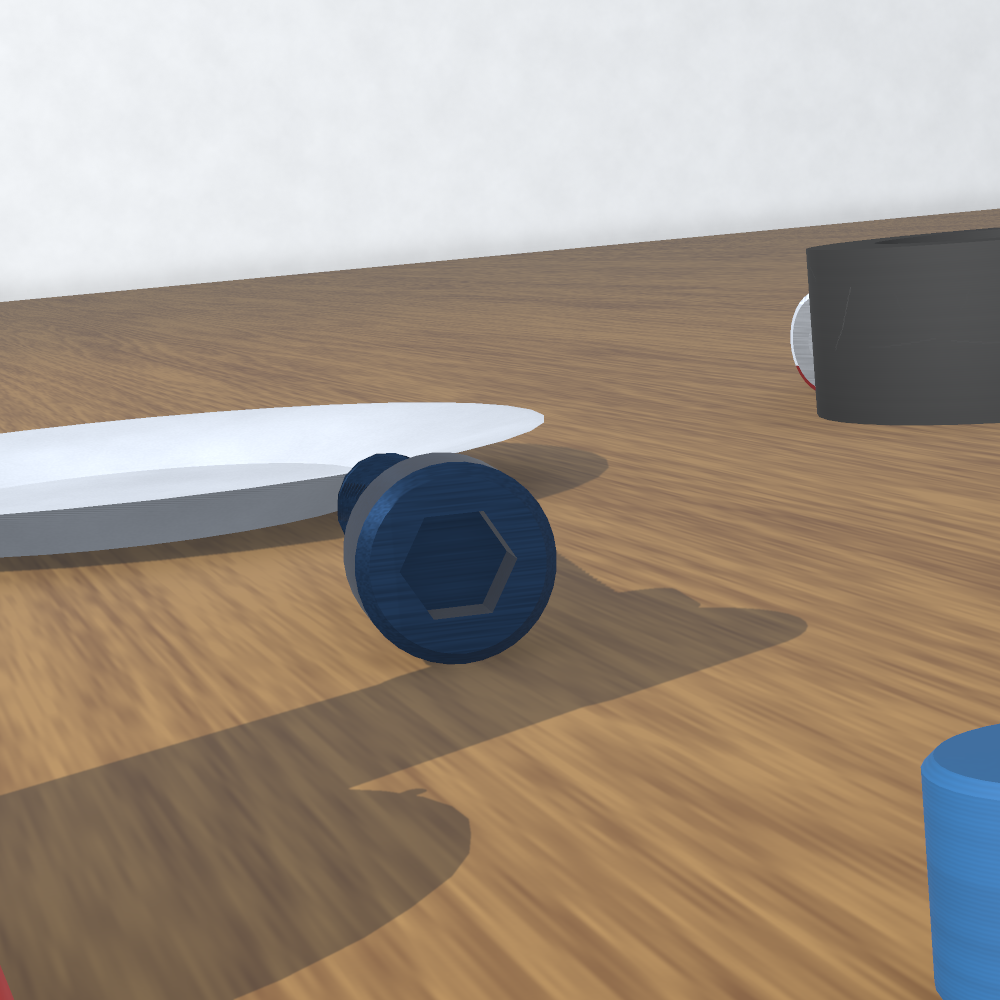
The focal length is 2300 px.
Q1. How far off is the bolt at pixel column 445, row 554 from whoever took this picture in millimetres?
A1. 353 mm

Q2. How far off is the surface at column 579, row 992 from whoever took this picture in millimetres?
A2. 201 mm

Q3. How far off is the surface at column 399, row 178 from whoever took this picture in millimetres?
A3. 2964 mm

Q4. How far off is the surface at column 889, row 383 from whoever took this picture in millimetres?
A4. 621 mm

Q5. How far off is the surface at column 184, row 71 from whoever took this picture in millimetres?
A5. 2870 mm

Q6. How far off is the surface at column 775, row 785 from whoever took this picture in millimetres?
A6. 264 mm

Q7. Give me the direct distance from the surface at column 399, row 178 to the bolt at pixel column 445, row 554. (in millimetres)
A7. 2648 mm

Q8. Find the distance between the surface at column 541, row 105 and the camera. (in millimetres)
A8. 3010 mm

